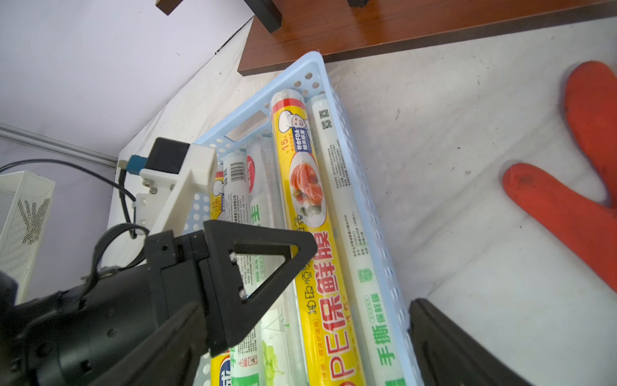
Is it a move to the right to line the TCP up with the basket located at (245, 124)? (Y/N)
N
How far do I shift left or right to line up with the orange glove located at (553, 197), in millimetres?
Right: 177 millimetres
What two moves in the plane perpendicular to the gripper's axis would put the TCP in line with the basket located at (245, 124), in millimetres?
Left: 85 millimetres and up: 29 millimetres
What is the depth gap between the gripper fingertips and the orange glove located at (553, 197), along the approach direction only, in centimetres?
Roughly 7.4 centimetres
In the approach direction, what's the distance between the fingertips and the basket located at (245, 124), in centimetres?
Roughly 24.2 centimetres
